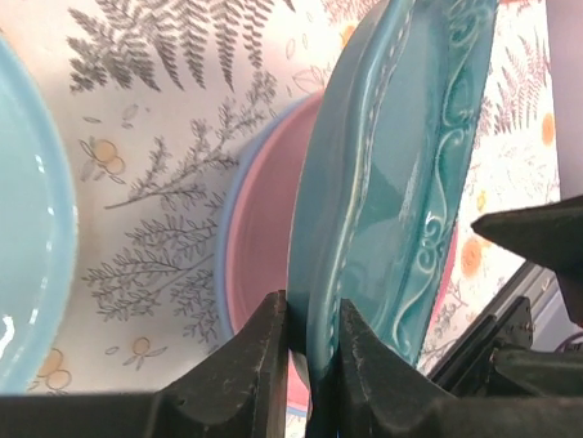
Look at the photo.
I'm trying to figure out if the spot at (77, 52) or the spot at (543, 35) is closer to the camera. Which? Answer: It's the spot at (77, 52).
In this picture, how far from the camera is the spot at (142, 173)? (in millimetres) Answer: Around 242 mm.
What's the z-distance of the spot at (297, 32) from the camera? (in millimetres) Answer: Estimated at 303 mm.
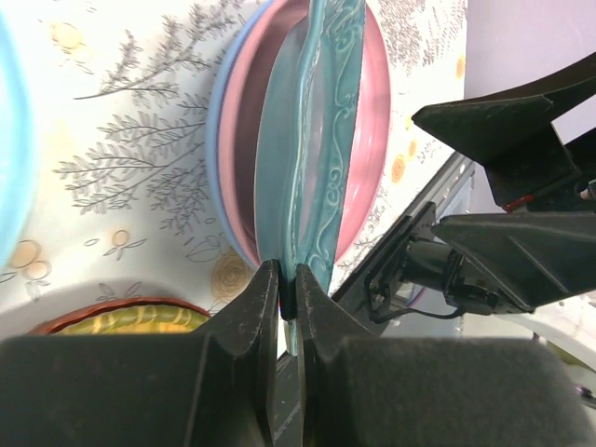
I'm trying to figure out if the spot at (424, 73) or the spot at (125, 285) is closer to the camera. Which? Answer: It's the spot at (125, 285).
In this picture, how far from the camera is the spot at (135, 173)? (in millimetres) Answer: Around 187 mm.
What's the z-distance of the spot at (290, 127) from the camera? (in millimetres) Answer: Estimated at 134 mm.
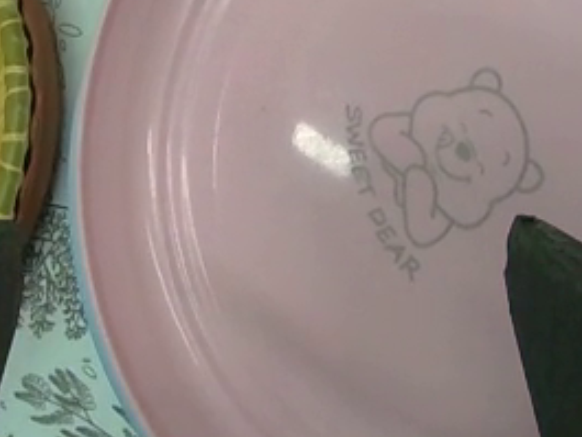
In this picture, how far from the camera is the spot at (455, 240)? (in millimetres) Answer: Around 199 mm.
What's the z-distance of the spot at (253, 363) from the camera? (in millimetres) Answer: Estimated at 222 mm.
